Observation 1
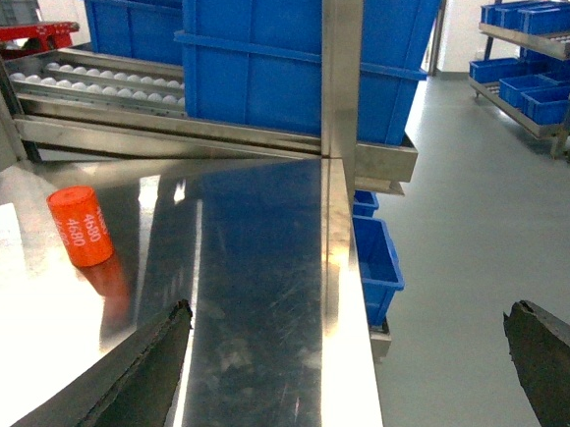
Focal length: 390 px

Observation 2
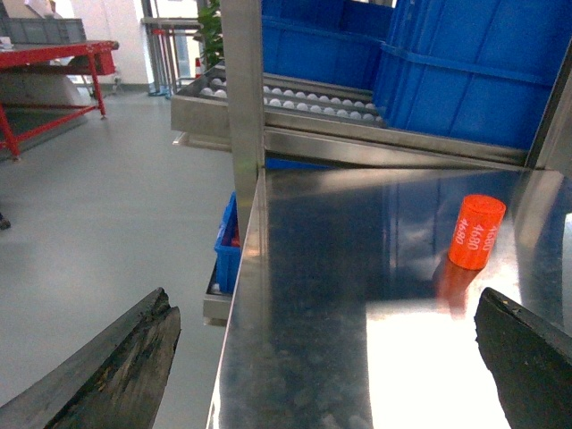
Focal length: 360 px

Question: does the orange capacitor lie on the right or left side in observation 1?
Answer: Left

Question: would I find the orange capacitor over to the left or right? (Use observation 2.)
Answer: Right

